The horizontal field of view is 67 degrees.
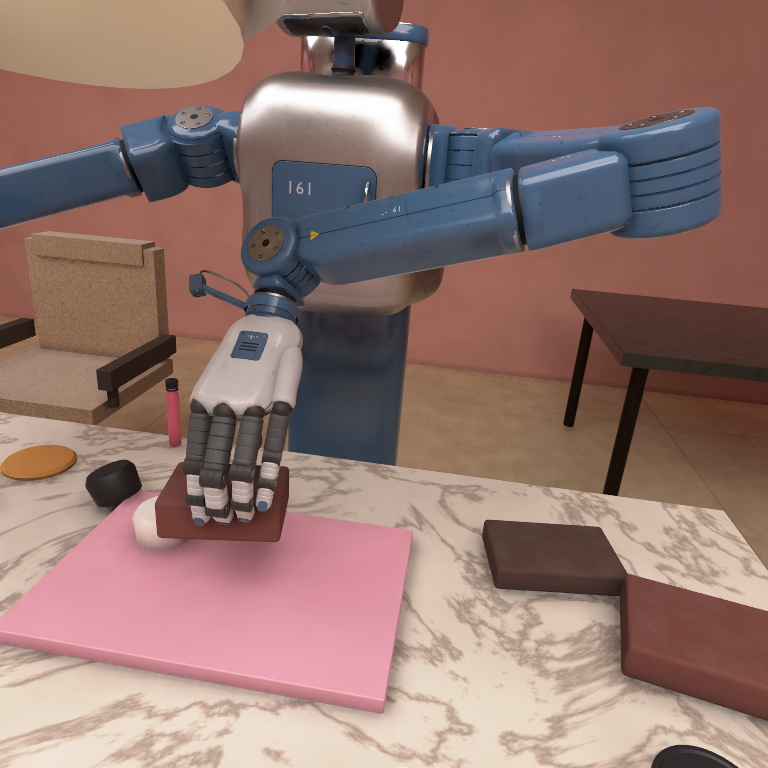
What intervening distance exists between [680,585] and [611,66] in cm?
337.3

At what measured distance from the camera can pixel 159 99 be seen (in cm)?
373.9

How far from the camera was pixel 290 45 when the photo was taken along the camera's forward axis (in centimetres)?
352.3

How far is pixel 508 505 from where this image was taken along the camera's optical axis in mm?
988

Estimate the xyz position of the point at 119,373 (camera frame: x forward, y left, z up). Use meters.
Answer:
(1.916, 0.868, 0.034)

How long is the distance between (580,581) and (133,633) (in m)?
0.56

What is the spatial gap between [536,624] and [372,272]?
481mm

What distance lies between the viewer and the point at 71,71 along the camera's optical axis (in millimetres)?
650

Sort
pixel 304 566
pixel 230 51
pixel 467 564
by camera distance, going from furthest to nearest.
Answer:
pixel 467 564, pixel 304 566, pixel 230 51

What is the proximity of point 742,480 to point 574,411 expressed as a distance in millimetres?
842

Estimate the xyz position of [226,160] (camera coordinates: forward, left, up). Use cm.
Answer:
(106.8, 28.8, 40.9)

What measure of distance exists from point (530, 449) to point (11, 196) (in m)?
2.50

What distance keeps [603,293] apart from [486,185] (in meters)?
2.62

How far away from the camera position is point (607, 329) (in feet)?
7.50

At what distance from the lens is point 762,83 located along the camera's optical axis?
3245 millimetres

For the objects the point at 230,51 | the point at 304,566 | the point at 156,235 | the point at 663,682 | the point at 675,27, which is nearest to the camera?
the point at 230,51

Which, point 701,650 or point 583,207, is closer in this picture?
point 583,207

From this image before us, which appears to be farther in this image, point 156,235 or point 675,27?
point 156,235

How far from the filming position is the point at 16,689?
23.33 inches

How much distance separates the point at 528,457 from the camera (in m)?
2.88

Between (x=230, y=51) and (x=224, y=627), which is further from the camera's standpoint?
(x=224, y=627)

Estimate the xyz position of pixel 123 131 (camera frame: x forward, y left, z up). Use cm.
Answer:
(103.0, 46.0, 44.6)

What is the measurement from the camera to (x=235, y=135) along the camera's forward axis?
101.2cm
